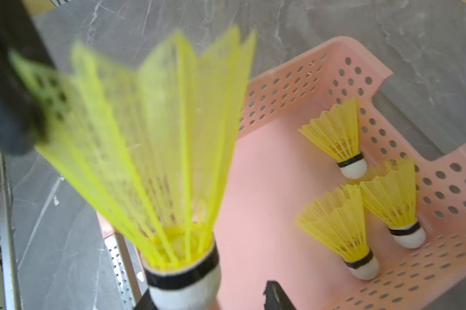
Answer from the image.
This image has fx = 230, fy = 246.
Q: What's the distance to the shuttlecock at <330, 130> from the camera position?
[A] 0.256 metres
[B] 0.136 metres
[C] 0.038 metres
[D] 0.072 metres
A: [A] 0.256 metres
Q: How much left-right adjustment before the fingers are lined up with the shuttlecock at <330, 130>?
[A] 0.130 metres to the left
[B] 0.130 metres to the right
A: [B] 0.130 metres to the right
